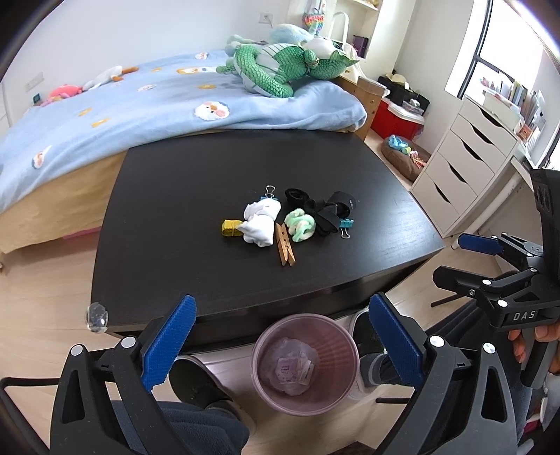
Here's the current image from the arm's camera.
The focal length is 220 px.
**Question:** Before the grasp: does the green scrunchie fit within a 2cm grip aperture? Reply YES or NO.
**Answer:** NO

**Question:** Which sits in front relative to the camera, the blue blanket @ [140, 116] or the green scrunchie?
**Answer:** the green scrunchie

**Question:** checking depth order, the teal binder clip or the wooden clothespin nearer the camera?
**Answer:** the wooden clothespin

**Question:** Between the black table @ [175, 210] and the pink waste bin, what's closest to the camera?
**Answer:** the black table

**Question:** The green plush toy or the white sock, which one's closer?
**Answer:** the white sock

